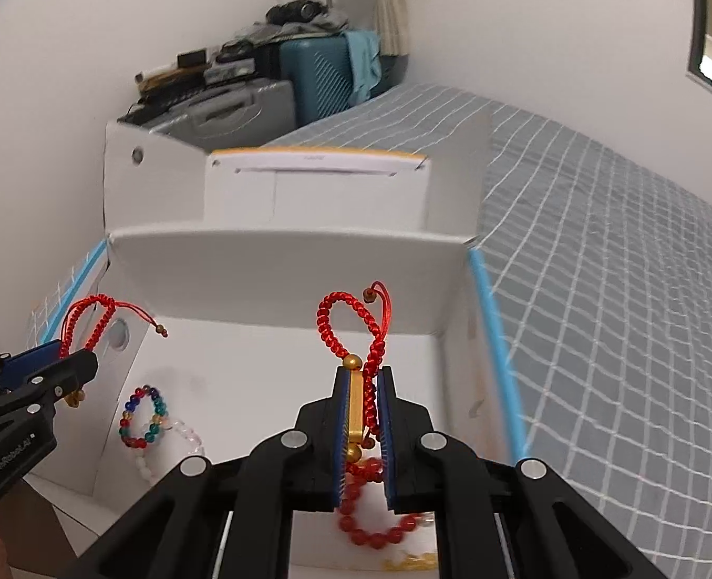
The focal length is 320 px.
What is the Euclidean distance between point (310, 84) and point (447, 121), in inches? The straight-line distance between point (310, 84) and point (447, 121) is 15.7 inches.
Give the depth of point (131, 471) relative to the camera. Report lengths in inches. From the lens, point (131, 471) is about 8.1 inches away.
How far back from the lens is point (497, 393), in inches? The image puts point (497, 393) at a depth of 6.4 inches.
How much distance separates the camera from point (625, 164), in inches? From where the picture was taken, point (625, 164) is about 26.1 inches away.
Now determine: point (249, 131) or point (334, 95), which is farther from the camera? Checking point (249, 131) against point (334, 95), the farther from the camera turns out to be point (334, 95).
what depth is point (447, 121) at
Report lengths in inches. The distance from the camera to point (447, 121) is 31.7 inches.
